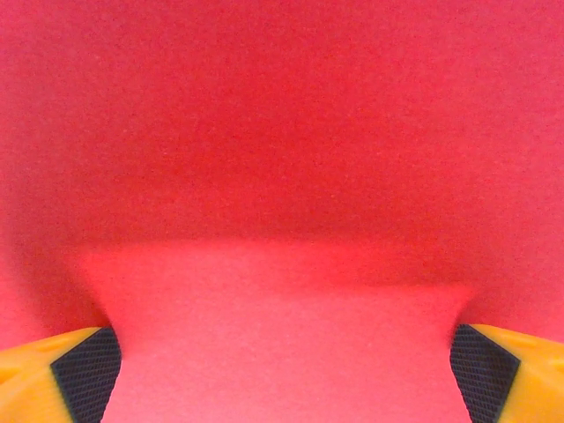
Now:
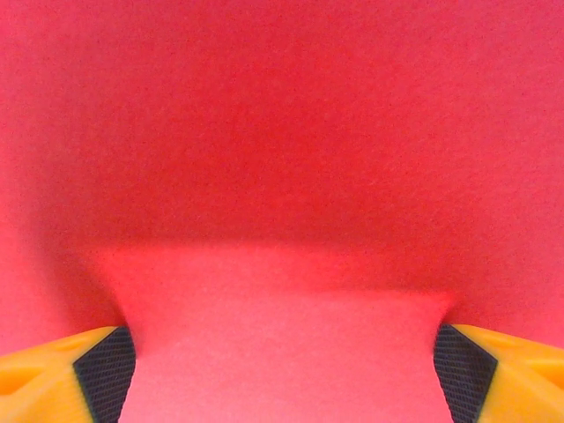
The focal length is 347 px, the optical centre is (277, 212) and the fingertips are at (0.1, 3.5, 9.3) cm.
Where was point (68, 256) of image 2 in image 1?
[46, 261]
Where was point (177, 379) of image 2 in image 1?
[165, 380]
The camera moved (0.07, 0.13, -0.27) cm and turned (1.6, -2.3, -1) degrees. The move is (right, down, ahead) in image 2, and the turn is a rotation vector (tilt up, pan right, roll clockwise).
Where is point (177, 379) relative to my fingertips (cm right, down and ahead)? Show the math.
In image 1: (165, 380)
Lens distortion: small
With the camera's turn undone = (165, 380) rotated by (-1.6, 2.3, 1) degrees = (176, 388)
Parallax in y = 388 - 379 = 9 px, too small to triangulate
Estimated depth: about 10.0 cm
Right of the camera = (x - centre x) * depth / focal length = (177 - 277) * 10.0 / 347 = -2.9 cm
Down from the camera = (y - centre y) * depth / focal length = (379 - 212) * 10.0 / 347 = 4.8 cm
Offset = (right, down, depth) - fingertips = (-2.9, 4.8, 10.0) - (0.1, 3.5, 9.3) = (-3.0, 1.3, 0.7) cm
Between the fingers? maybe
